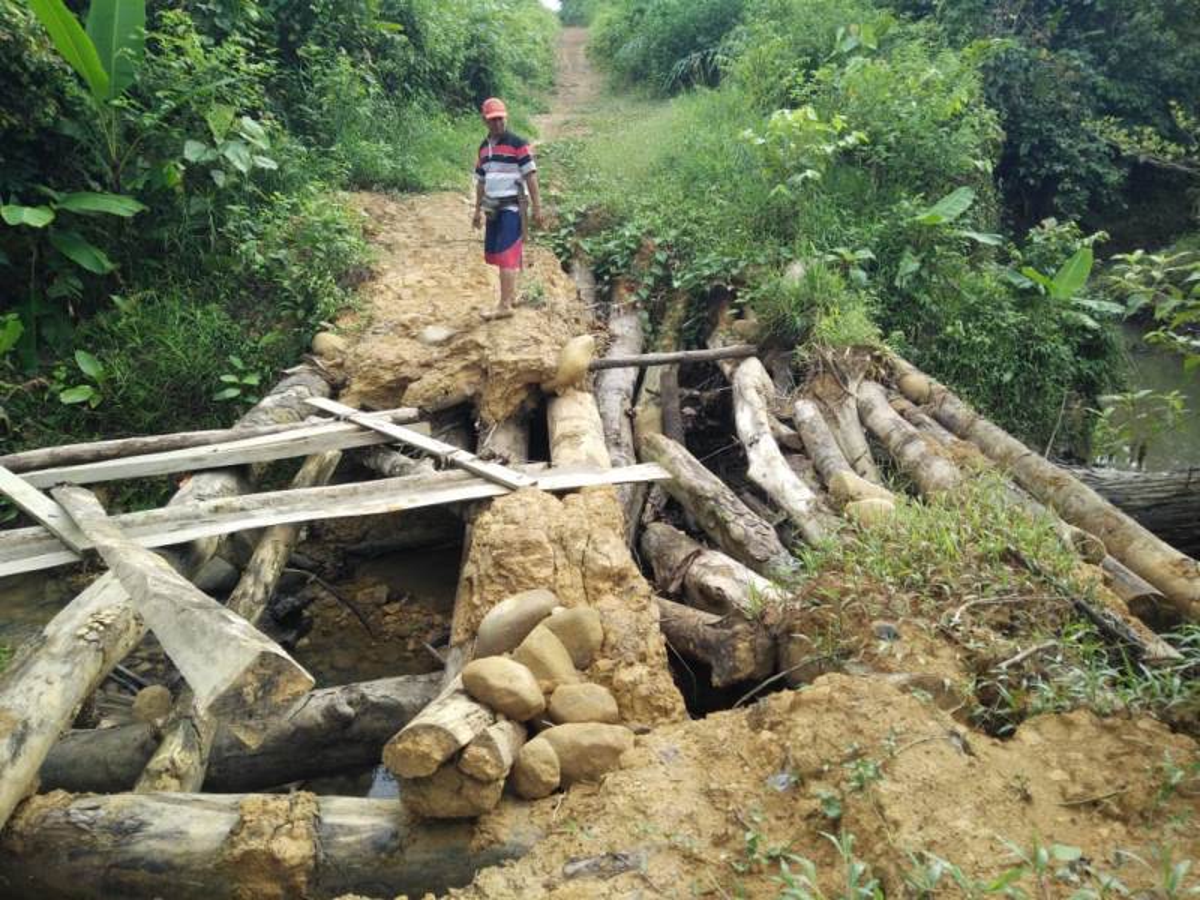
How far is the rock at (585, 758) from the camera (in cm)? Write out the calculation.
Edge pixels: (536, 736), (635, 739)
True size: about 30.3 cm
Size in the image = sqrt((635 - 536)^2 + (739 - 736)^2) = 99 px
Focal length: about 810 px
Depth = focal length * true size / size in the image = 810 * 30.3 / 99 = 247.9 cm
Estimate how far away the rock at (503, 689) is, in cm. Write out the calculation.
Edge pixels: (466, 665), (545, 708)
True size: about 28.2 cm
Size in the image = sqrt((545 - 466)^2 + (708 - 665)^2) = 90 px
Depth = focal length * true size / size in the image = 810 * 28.2 / 90 = 253.8 cm
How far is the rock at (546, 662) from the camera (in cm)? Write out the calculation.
Edge pixels: (530, 632), (578, 682)
True size: about 23.5 cm
Size in the image = sqrt((578 - 530)^2 + (682 - 632)^2) = 69 px
Depth = focal length * true size / size in the image = 810 * 23.5 / 69 = 275.9 cm
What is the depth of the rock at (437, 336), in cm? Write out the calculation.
Edge pixels: (417, 334), (455, 334)
True size: about 26.2 cm
Size in the image = 455 - 417 = 38 px
Depth = focal length * true size / size in the image = 810 * 26.2 / 38 = 558.5 cm
